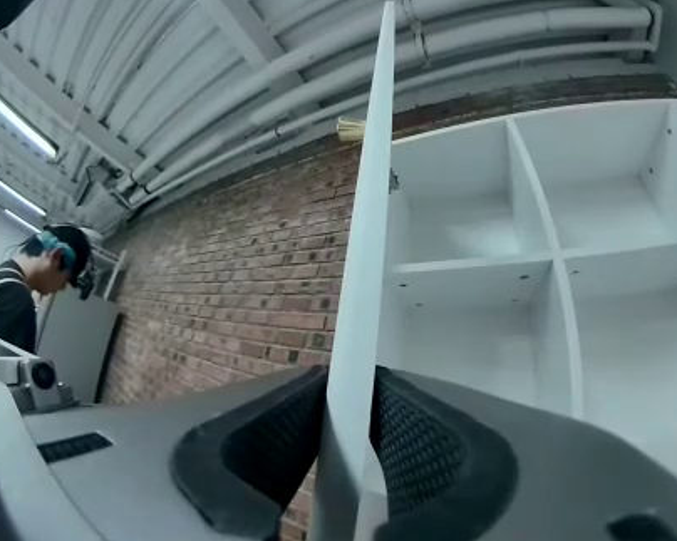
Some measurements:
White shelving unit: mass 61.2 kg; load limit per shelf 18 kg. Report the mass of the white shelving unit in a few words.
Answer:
61.2 kg
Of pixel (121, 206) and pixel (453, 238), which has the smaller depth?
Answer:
Pixel (453, 238)
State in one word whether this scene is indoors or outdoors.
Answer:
Indoors
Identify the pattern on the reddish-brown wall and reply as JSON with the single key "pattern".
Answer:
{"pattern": "brick"}
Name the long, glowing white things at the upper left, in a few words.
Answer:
ceiling lights
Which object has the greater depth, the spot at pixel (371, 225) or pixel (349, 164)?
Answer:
Pixel (349, 164)
